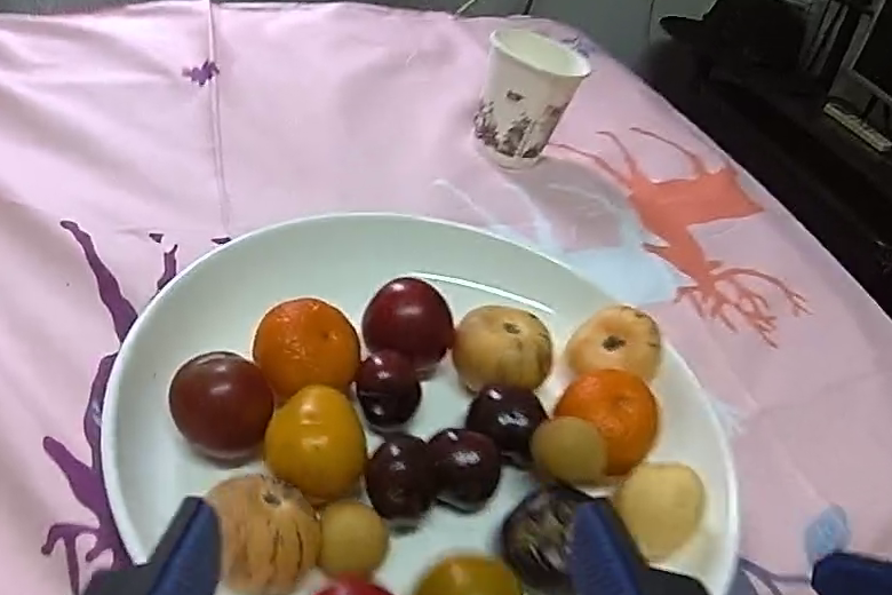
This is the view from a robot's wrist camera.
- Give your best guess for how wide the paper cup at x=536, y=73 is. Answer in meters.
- Roughly 0.056m
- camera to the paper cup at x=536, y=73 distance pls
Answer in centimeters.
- Roughly 42.9cm
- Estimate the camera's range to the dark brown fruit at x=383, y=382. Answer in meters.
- Roughly 0.274m
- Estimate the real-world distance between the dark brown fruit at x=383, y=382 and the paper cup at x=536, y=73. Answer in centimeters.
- Roughly 26.0cm
